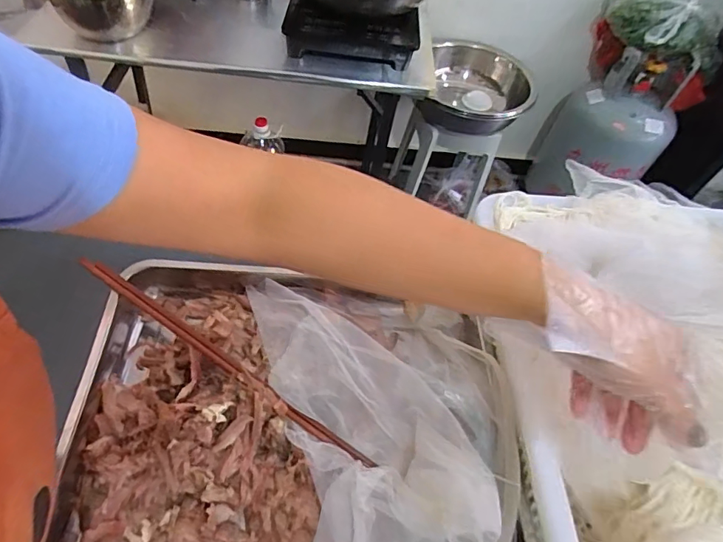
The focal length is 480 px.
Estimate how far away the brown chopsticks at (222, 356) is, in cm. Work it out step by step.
Edge pixels: (83, 259), (364, 465)
True size ≈ 37.3 cm
Size in pixels = √((364 − 83)² + (465 − 259)²) = 348 px
Depth = focal length × true size / size in pixels = 480 × 37.3 / 348 = 51.4 cm
